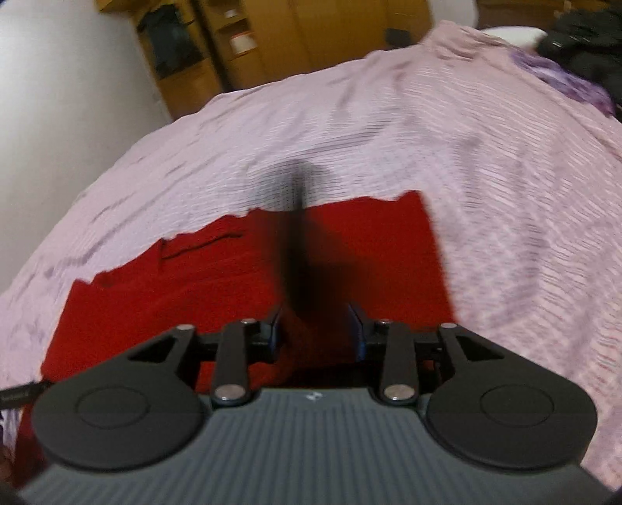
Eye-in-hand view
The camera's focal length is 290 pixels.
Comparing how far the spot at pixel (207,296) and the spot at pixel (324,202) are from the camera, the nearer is the spot at pixel (207,296).
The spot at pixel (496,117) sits three hundred fifty-two millimetres from the camera.
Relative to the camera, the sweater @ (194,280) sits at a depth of two hundred sixty-eight millimetres.
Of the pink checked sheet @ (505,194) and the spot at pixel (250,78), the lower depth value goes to the pink checked sheet @ (505,194).
